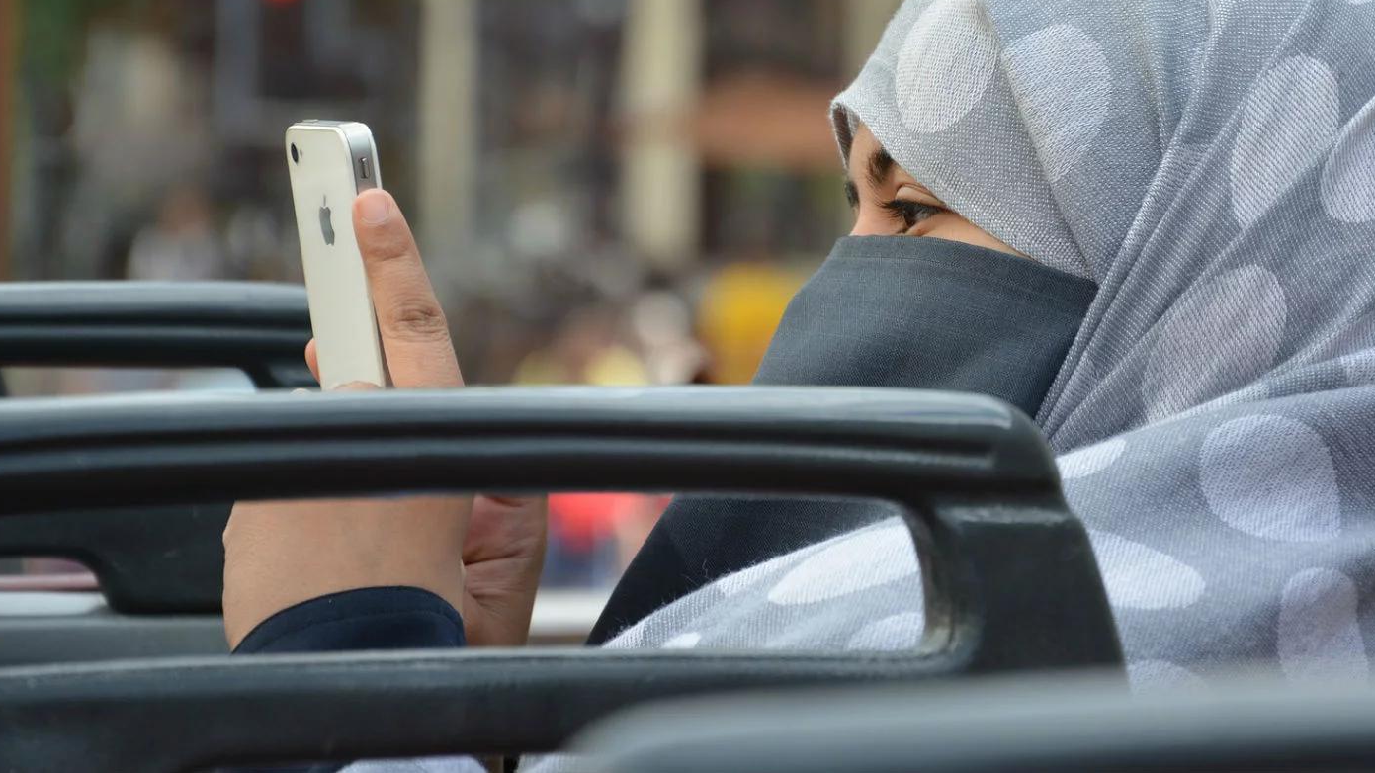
Find the distance between the gray face covering @ [866, 348] and the camera.
1. 2557 millimetres
2. 12177 millimetres
3. 5580 millimetres
4. 1172 millimetres
=> 4.
So which is further, pixel [678, 406] or the white iphone @ [334, 245]?
1. pixel [678, 406]
2. the white iphone @ [334, 245]
=> 2.
Work out how far the white iphone @ [334, 245] is from the gray face covering @ [866, 348].
1. 1267 millimetres
2. 687 millimetres
3. 202 millimetres
4. 372 millimetres
=> 3.
